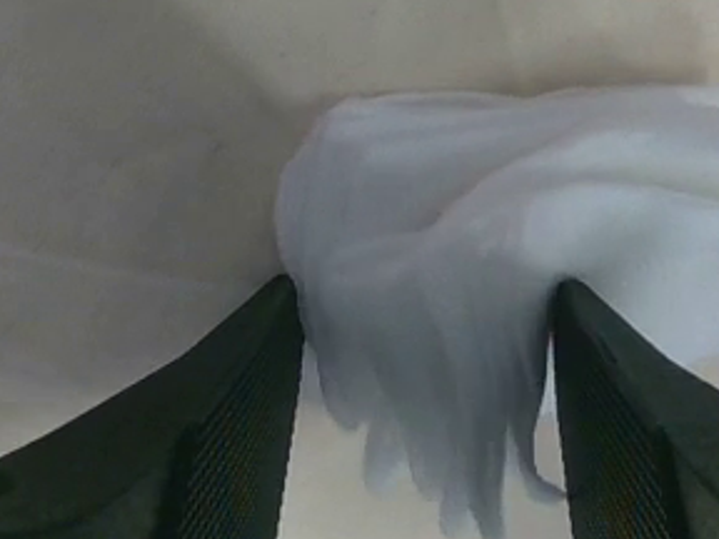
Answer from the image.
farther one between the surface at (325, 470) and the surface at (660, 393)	The surface at (325, 470)
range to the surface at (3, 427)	15.2 centimeters
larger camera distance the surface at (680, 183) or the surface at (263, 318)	The surface at (680, 183)
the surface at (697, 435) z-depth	8.7 centimeters
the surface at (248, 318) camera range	12.8 centimeters
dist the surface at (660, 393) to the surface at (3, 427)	10.0 centimeters
